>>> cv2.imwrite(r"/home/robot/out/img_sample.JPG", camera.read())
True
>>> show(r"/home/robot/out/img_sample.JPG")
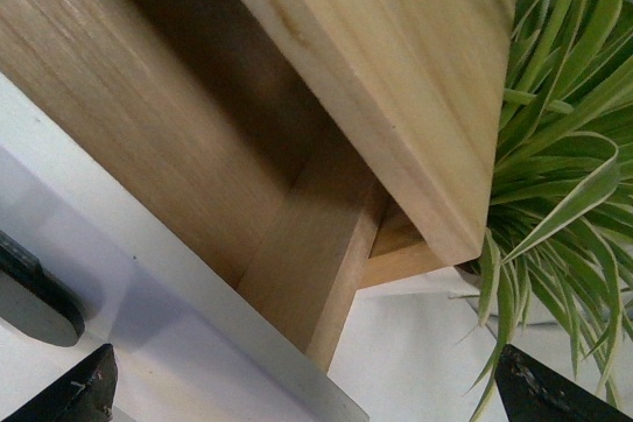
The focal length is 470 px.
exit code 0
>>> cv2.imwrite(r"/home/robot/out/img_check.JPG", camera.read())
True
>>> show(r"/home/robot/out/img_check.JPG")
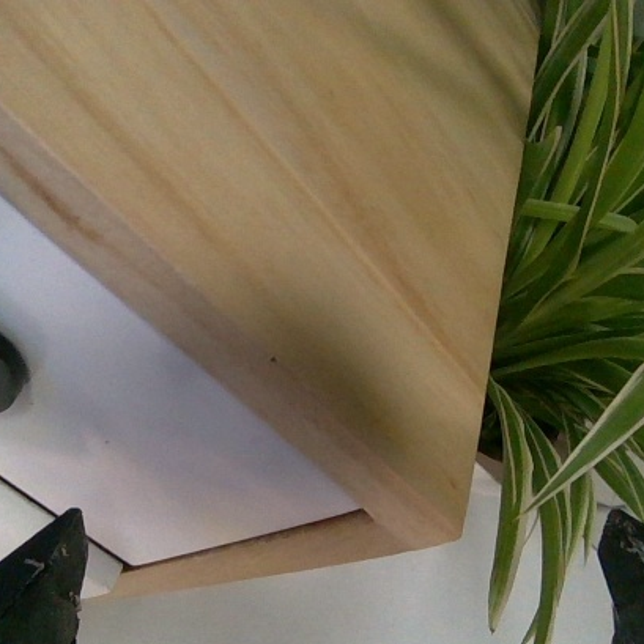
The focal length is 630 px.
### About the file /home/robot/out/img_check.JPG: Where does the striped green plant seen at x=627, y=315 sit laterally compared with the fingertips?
right by 12.2 centimetres

